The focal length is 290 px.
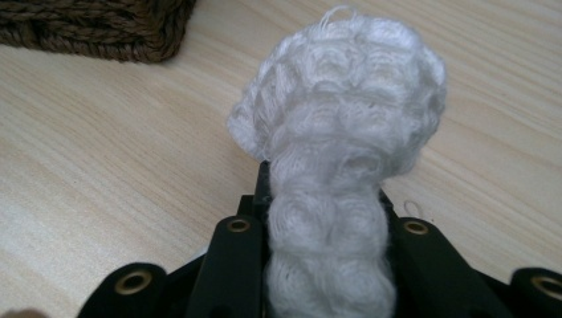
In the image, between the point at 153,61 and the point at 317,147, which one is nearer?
the point at 317,147

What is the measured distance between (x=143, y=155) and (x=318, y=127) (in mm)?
80

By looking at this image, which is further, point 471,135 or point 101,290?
point 471,135

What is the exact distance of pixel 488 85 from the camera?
14.8 cm

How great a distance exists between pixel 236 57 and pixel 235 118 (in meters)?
0.057

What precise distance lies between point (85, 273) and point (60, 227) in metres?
0.020

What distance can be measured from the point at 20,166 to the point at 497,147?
7.95 inches

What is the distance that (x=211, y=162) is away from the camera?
11.7 centimetres

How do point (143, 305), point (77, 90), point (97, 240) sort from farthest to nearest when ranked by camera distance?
point (77, 90), point (97, 240), point (143, 305)

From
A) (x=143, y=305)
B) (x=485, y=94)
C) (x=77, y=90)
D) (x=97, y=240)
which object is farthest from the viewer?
(x=485, y=94)

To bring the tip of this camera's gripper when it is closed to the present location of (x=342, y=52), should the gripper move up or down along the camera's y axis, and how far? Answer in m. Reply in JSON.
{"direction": "up", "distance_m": 0.032}

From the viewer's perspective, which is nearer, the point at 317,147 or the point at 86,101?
the point at 317,147

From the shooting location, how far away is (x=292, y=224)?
0.065 meters

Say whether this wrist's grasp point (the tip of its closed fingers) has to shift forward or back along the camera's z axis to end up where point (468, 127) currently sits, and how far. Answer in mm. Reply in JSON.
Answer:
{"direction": "forward", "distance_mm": 24}

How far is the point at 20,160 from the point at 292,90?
0.361 ft

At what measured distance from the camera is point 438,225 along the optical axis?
0.380 ft

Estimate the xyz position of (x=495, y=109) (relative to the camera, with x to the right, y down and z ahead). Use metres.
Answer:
(0.107, -0.025, 0.142)

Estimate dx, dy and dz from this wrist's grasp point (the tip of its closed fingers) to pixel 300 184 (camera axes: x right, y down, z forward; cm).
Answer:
(-0.4, 0.0, -4.5)

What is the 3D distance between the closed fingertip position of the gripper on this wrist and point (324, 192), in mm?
47

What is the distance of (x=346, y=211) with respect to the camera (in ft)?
0.212

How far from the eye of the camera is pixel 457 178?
125mm

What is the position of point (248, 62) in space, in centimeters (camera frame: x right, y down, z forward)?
(-1.5, -4.6, 13.7)

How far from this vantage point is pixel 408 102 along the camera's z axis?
6.6 centimetres

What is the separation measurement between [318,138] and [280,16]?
0.358 ft

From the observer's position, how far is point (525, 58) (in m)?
0.157

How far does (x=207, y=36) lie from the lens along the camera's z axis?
0.462 ft

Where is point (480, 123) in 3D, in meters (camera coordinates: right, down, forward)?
(0.096, -0.017, 0.138)
